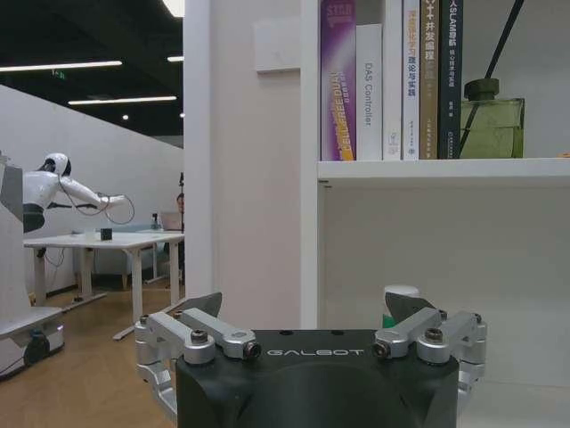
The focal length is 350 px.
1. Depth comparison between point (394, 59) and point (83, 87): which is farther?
point (83, 87)
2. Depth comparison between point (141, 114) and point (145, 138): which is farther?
point (141, 114)
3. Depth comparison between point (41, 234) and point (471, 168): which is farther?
point (41, 234)
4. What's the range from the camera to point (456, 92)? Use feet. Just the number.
1.3
